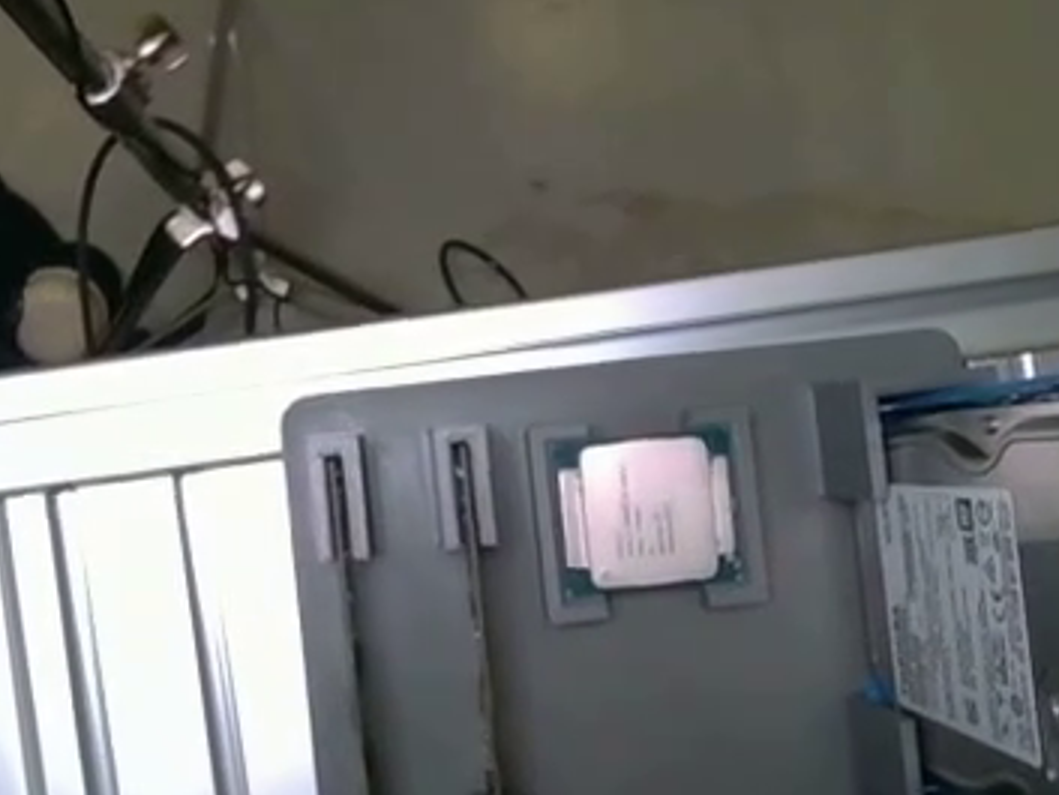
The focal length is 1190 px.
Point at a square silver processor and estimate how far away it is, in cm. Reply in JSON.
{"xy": [643, 499], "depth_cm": 34.2}
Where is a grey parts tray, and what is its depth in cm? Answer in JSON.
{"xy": [511, 706], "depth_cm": 35.1}
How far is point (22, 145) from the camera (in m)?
1.24
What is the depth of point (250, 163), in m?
1.23
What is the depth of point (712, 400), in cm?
35.5
